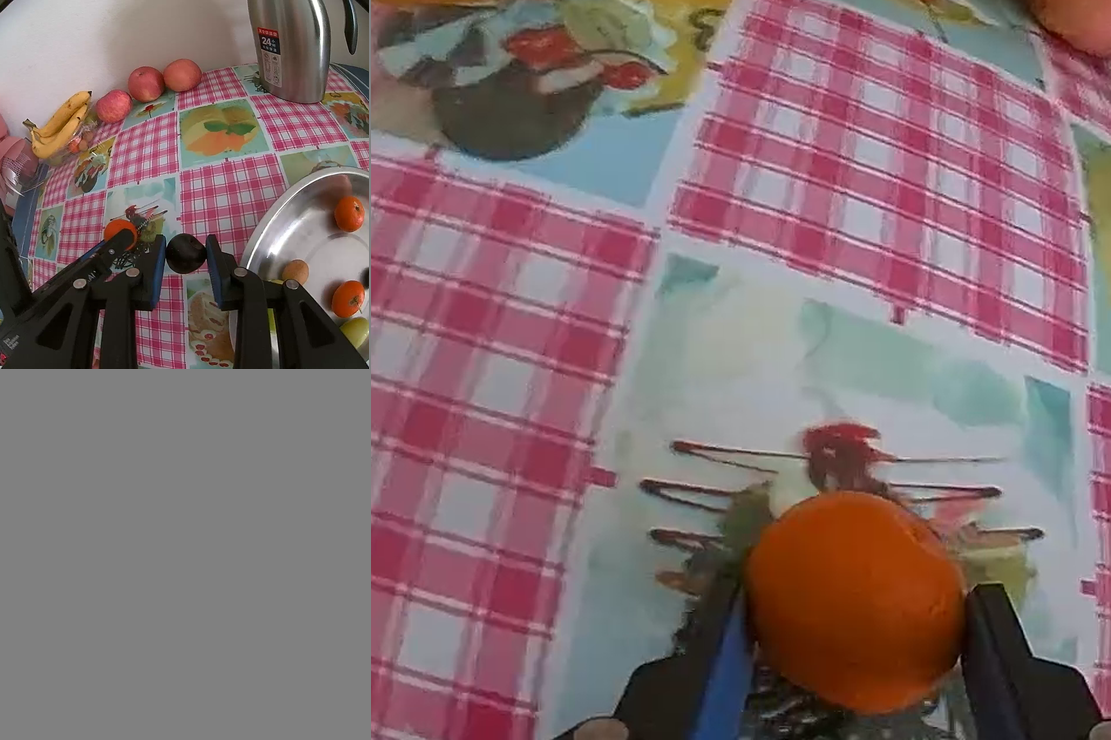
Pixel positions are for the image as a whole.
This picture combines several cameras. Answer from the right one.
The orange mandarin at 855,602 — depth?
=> 109 mm
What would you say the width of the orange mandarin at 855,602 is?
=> 39 mm
